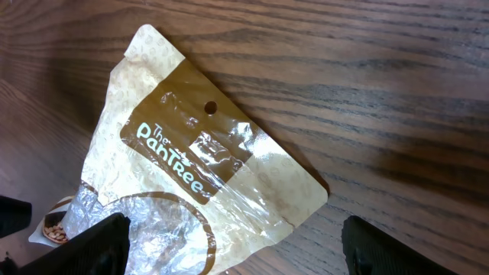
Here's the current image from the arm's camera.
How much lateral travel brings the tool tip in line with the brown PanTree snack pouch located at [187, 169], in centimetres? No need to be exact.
left by 3cm
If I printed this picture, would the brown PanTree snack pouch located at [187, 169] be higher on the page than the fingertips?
yes
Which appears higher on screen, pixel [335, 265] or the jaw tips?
the jaw tips
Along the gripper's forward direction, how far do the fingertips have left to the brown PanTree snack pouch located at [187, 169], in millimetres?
about 51mm
